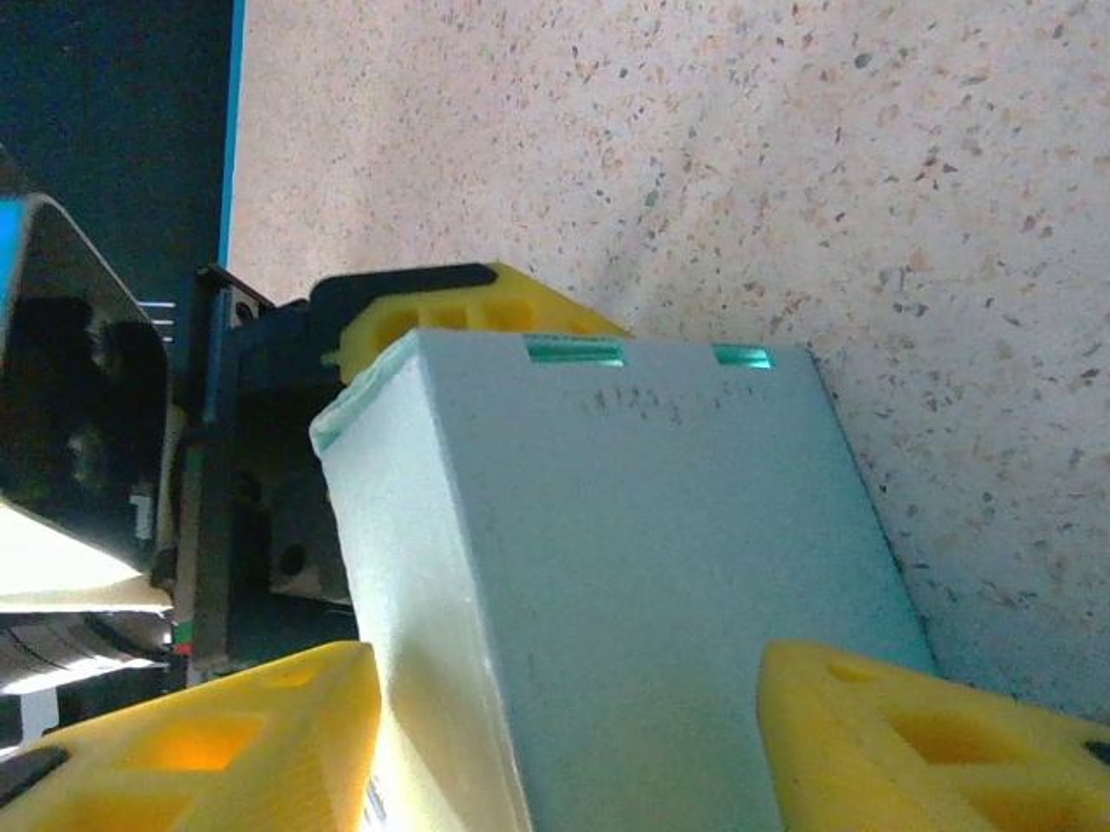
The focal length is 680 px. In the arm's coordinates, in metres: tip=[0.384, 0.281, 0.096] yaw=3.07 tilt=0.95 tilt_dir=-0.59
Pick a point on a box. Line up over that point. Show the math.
Box: at (642, 520)
Spot straight below the gripper: (567, 674)
Gap right in the image ≈ -0.002 m
Gap up in the image ≈ 0.019 m
Image right, in the arm's axes = (cos(yaw), sin(yaw)) = (cos(3.07), sin(3.07)) = (-0.997, 0.072)
Image up, in the arm's axes = (-sin(yaw), cos(yaw)) = (-0.072, -0.997)
Move = gap right × image right + gap up × image up = -0.002 × (-0.997, 0.072) + 0.019 × (-0.072, -0.997) = (0.001, -0.019) m
New position = tip + move = (0.384, 0.281) + (0.001, -0.019) = (0.385, 0.262) m
Length of the move = √(0.001² + (-0.019)²) = 0.019 m
Already lined up (within 0.02 m)? 0.019 < 0.02, so yes
